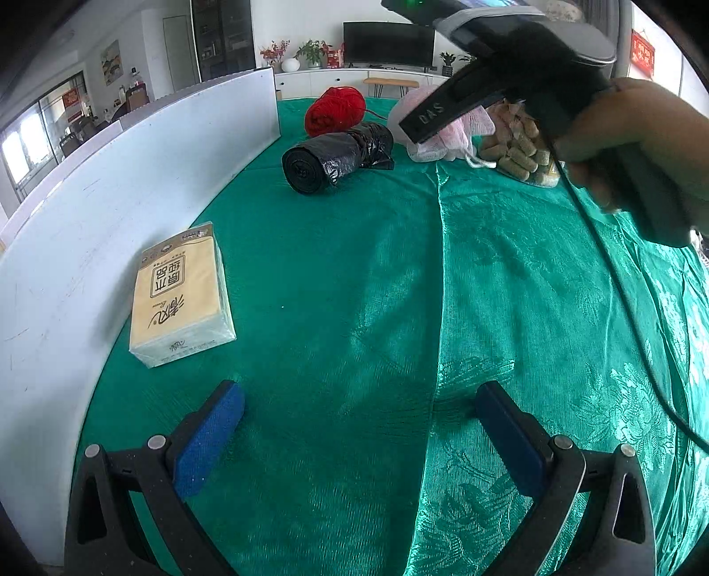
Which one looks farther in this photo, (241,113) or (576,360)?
(241,113)

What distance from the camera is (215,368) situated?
0.374 feet

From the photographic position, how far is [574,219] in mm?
196

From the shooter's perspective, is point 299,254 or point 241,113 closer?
point 299,254

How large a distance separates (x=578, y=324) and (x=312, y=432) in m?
0.16

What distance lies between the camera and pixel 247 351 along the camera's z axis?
120 mm

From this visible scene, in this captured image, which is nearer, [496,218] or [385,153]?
[496,218]

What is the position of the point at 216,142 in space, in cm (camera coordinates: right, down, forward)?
(-12.6, -14.4, 18.7)

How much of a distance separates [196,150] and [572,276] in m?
0.30

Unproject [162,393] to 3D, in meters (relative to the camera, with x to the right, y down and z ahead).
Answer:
(-0.097, 0.043, 0.104)

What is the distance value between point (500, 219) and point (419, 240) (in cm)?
7.8

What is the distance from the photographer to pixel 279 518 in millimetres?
77

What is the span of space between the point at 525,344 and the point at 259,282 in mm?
147

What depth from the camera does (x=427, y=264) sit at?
153 millimetres

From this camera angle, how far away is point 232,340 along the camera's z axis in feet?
0.40

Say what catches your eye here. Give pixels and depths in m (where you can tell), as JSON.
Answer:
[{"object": "white board", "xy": [111, 213]}, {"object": "yellow tissue pack", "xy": [182, 293], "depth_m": 0.110}, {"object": "pouf", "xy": [448, 138], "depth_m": 0.195}]

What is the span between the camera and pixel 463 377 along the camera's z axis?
0.11 metres

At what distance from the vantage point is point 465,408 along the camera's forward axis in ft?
0.34
